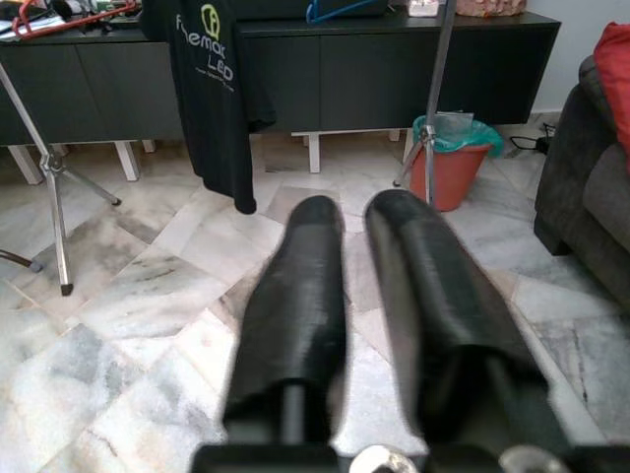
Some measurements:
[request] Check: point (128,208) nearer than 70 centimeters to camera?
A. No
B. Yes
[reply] A
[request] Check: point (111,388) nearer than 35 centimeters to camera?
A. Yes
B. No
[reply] B
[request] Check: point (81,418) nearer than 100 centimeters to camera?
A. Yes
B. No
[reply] A
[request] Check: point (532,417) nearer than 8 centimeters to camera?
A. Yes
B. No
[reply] A
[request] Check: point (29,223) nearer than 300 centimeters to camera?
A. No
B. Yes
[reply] B
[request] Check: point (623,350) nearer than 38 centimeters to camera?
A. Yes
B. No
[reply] B
